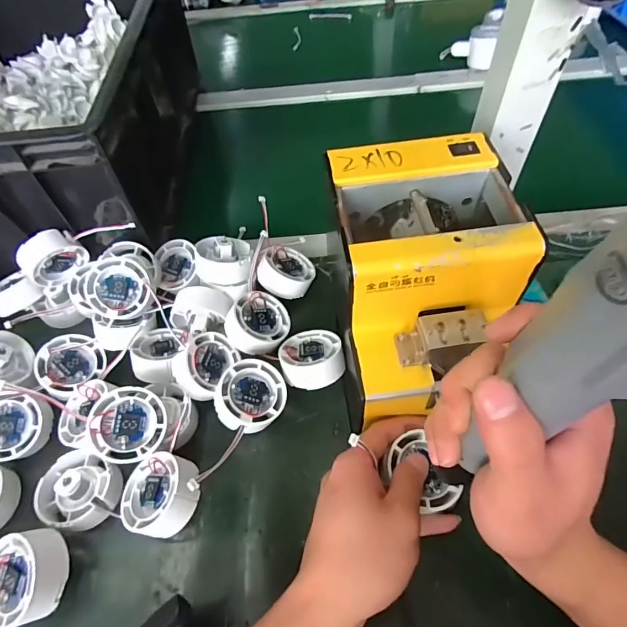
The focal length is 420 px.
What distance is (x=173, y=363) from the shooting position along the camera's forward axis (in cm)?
34.9

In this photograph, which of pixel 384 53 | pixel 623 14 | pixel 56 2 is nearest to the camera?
pixel 56 2

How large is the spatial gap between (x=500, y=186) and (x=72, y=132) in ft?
1.052

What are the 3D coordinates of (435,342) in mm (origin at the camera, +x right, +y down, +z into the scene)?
(79, 19, 274)

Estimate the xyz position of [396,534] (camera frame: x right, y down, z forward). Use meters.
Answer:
(0.046, 0.122, 0.233)

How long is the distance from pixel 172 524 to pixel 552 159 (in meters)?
1.123

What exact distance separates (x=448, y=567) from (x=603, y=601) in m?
0.114

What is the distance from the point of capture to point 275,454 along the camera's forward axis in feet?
1.106

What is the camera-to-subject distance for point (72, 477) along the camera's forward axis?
0.309m

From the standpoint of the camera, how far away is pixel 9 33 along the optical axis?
639 millimetres

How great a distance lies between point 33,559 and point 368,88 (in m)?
0.705

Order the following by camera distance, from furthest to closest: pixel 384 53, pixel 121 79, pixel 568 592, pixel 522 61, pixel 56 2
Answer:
pixel 384 53, pixel 56 2, pixel 121 79, pixel 522 61, pixel 568 592

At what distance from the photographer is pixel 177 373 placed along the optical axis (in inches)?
13.64

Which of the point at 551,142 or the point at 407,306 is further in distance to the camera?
the point at 551,142

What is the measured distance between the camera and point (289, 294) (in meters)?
0.409

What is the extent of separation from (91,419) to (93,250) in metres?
0.189

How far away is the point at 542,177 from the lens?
1.059m

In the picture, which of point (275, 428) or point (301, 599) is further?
point (275, 428)

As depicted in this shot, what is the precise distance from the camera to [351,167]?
12.09 inches

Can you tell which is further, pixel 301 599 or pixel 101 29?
pixel 101 29

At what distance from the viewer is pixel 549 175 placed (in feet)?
3.419

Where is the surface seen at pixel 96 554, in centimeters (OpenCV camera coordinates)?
(-16.3, 18.1, 31.7)

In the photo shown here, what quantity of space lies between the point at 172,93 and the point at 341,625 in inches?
24.85
